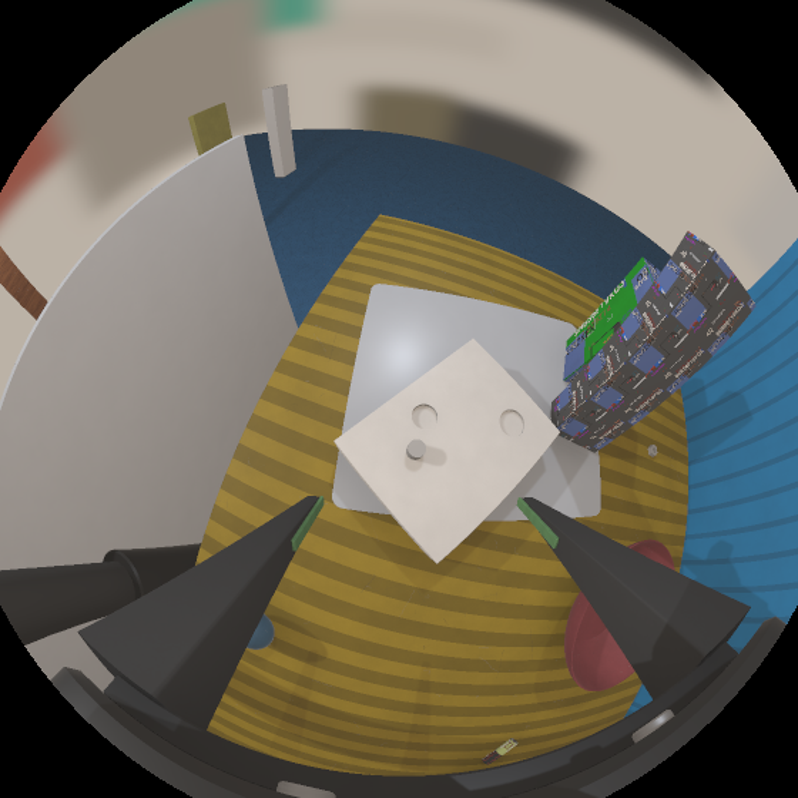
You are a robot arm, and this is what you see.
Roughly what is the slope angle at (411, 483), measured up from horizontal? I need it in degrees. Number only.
0

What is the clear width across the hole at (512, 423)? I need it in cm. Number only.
3

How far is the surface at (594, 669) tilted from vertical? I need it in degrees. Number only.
36

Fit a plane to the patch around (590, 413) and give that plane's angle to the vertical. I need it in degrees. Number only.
13

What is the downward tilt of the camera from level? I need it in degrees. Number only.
67

